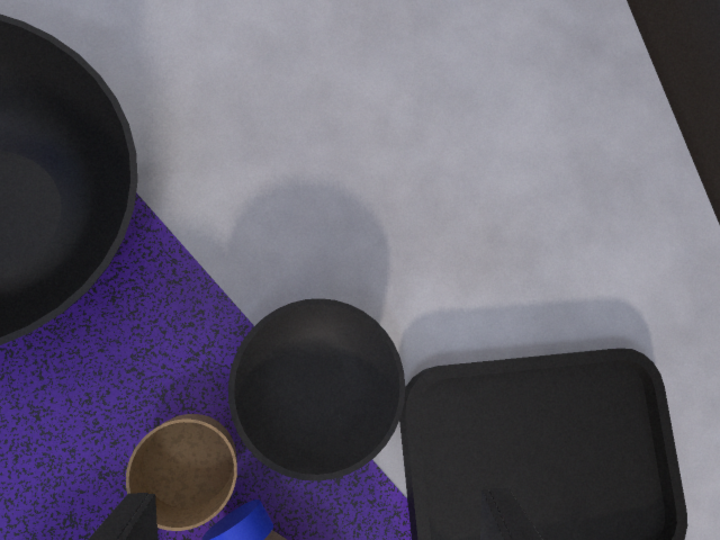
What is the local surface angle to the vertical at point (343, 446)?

38°.

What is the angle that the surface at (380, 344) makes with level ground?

64°.

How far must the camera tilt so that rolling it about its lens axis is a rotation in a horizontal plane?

16°.

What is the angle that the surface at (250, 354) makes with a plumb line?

28°.

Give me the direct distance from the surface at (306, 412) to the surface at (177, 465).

2.7 inches.

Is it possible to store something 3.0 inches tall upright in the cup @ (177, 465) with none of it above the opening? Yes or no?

No.

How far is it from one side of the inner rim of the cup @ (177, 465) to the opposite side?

1.8 inches.

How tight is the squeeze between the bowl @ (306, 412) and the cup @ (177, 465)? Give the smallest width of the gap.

0.2 inches.

